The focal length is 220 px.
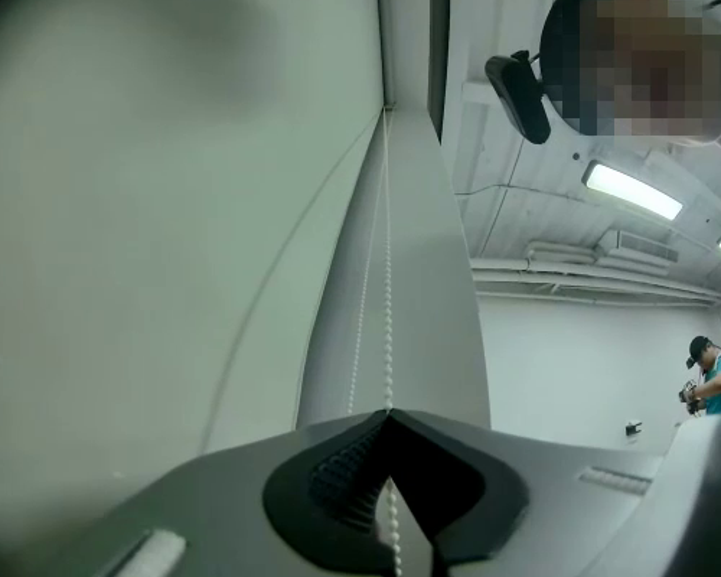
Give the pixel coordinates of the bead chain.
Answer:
(388,271)

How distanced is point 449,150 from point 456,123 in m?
0.16

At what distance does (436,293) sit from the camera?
0.28 meters

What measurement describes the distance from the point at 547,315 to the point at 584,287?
1.730ft

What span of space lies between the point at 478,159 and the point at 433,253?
1403 mm

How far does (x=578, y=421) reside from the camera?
3.722ft

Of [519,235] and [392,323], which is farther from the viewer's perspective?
[519,235]

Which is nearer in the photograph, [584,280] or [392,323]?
[392,323]

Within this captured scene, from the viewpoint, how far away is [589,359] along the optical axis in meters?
1.38

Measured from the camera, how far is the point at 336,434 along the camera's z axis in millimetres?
78

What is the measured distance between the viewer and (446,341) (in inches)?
9.56

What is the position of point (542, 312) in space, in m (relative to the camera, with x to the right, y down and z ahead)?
(1.805, 0.208, 1.720)

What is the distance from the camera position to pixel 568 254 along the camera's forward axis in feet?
4.92

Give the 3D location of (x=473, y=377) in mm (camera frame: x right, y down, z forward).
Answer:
(126, 99, 212)

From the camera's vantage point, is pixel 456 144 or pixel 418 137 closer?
pixel 418 137

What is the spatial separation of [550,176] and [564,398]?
1860 millimetres

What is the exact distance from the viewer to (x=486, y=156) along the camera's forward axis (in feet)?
3.98

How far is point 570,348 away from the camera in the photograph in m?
1.49
